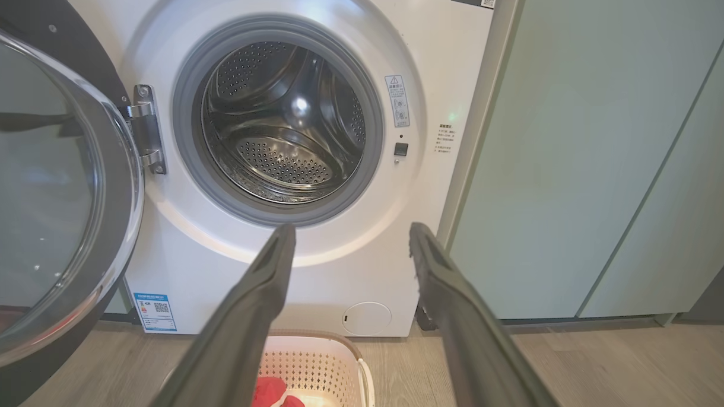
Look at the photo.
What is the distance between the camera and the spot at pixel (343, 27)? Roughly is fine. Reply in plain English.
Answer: I'd say 406 mm.
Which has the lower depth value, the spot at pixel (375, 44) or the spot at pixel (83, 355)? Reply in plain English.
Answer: The spot at pixel (375, 44) sits closer.
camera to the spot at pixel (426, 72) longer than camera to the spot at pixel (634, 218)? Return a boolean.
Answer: false
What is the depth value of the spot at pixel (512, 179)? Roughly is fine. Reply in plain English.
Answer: It's roughly 537 mm from the lens.
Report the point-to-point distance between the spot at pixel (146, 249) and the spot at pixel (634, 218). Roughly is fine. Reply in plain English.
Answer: Around 1001 mm, point to point.
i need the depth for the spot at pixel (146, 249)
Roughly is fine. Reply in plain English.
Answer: Somewhere near 533 mm.
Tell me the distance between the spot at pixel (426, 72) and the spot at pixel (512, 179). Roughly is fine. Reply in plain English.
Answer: About 258 mm, straight-line.
